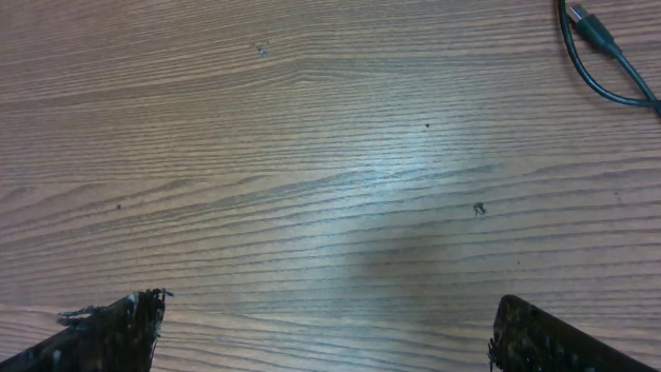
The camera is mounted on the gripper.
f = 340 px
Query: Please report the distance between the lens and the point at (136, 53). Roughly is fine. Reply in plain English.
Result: The depth of the point at (136, 53) is 0.33 meters.
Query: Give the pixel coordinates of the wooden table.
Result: (313, 156)
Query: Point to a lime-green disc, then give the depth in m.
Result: I can't spot any lime-green disc.
